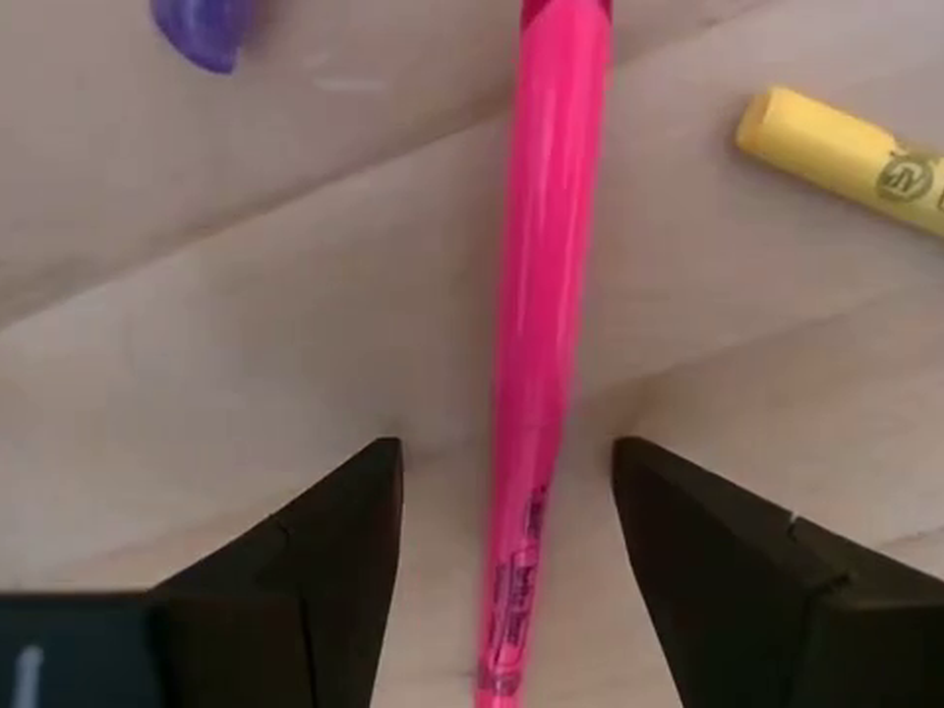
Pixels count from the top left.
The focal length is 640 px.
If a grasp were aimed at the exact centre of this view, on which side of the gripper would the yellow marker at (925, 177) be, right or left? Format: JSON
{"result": "right"}
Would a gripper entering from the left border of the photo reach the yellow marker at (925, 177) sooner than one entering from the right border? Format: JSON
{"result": "no"}
